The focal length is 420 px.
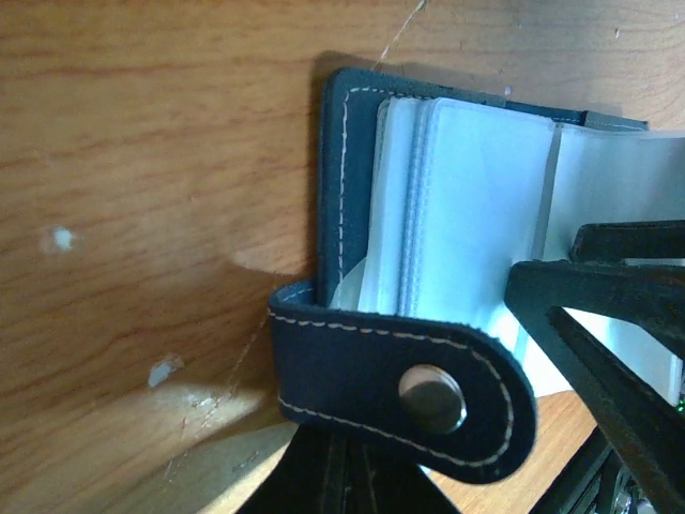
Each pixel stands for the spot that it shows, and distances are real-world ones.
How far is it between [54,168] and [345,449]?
61mm

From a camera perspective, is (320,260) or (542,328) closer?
(320,260)

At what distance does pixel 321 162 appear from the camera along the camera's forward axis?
7.9 cm

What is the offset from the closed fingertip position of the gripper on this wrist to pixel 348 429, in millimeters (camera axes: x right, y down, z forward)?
(0, -6, -25)

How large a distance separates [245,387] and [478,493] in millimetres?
135

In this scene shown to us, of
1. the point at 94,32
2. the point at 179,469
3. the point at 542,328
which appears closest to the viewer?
the point at 94,32

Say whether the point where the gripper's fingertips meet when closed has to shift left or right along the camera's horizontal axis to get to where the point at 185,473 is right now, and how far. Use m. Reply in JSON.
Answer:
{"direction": "left", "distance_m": 0.031}

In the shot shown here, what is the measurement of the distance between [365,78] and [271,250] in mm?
37

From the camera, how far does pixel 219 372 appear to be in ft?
0.260

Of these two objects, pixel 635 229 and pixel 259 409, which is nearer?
pixel 259 409

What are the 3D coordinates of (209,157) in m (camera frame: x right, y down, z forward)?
(-0.021, -0.016, 0.069)

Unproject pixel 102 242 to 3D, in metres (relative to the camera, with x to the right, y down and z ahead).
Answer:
(-0.035, -0.002, 0.061)

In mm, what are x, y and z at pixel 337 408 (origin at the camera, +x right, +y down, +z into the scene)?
(0, 25, 70)

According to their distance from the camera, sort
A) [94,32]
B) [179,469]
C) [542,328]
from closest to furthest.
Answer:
[94,32] → [179,469] → [542,328]

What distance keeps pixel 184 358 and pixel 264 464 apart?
0.035 meters

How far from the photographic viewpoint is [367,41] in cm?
8.3

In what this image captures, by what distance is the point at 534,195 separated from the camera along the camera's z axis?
119mm

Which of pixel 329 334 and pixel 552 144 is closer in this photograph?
pixel 329 334

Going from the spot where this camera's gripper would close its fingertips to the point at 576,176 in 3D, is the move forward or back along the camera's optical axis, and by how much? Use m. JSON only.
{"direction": "forward", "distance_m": 0.040}

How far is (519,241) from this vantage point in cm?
11.9

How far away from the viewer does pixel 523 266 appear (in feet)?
0.379

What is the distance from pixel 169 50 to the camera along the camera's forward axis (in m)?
0.061

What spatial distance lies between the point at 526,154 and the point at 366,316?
7.4 cm

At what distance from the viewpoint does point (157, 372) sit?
2.81 inches

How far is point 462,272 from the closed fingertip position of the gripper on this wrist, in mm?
44

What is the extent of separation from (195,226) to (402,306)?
0.047 meters

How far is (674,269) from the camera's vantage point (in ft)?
0.298
